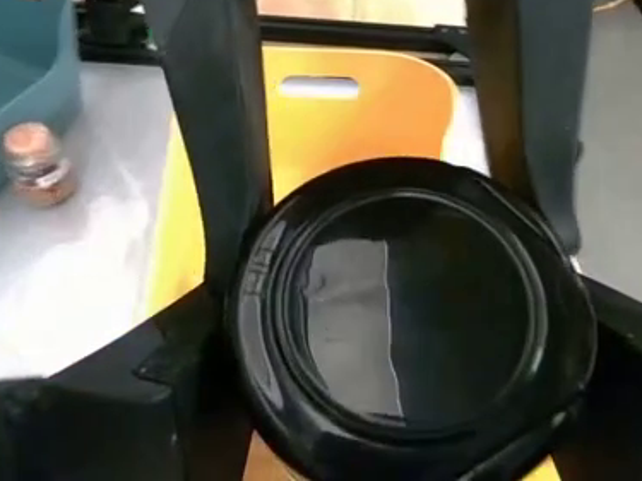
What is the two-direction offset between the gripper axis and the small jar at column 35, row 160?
9.0 inches left; 2.9 inches down
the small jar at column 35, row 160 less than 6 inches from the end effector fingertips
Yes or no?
no
